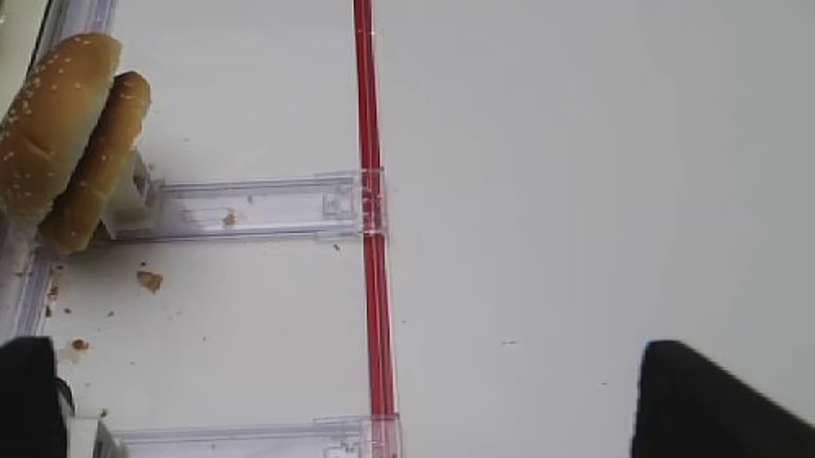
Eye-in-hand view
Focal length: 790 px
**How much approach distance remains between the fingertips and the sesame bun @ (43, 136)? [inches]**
8.0 in

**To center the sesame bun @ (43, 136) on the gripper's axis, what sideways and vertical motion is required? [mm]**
121 mm left; 26 mm down

